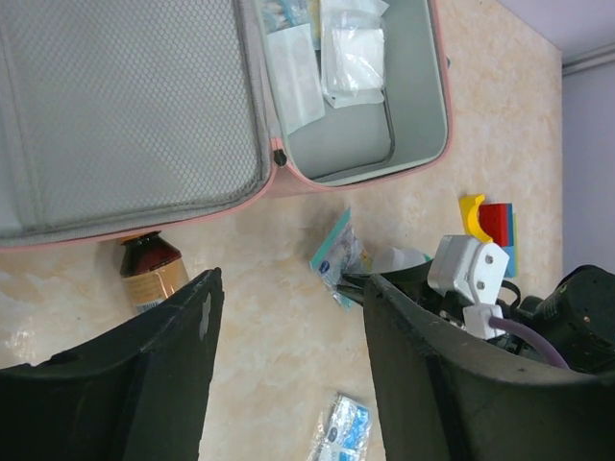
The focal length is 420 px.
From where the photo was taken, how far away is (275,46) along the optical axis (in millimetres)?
361

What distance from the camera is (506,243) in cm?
61.8

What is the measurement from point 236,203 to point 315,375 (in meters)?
0.22

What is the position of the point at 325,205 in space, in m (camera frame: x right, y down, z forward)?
(0.018, -0.027, 0.438)

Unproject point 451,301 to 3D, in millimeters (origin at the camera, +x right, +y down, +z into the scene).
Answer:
(98, 48, 287)

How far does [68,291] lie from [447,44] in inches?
22.29

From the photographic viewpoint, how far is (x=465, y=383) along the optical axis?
0.06m

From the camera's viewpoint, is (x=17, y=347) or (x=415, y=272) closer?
(x=17, y=347)

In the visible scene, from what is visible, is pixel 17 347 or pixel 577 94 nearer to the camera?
pixel 17 347

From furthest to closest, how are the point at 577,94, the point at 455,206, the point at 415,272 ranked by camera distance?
the point at 577,94 > the point at 455,206 > the point at 415,272

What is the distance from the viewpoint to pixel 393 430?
10.3 cm

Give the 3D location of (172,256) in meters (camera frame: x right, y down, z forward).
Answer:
(-0.097, 0.019, 0.293)

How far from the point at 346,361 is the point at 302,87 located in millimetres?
288

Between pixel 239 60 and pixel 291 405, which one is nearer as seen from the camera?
pixel 239 60

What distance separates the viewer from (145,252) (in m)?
0.28

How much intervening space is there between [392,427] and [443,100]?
40.0cm

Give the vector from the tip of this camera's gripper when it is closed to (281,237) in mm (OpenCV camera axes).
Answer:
(-19, -12, 253)

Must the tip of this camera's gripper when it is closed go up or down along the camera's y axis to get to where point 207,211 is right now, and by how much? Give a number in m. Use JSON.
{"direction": "up", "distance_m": 0.032}

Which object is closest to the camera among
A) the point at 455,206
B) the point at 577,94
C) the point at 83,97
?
the point at 83,97

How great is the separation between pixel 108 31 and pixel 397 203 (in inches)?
14.25

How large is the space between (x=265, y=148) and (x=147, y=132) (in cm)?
8.1

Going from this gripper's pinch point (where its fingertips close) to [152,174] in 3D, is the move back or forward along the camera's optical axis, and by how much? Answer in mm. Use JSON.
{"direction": "forward", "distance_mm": 122}

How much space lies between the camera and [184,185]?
0.28m

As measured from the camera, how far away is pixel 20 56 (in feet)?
0.78

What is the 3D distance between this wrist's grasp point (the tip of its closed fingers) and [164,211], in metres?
0.16

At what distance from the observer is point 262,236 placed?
389 millimetres

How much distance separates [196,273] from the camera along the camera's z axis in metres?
0.35
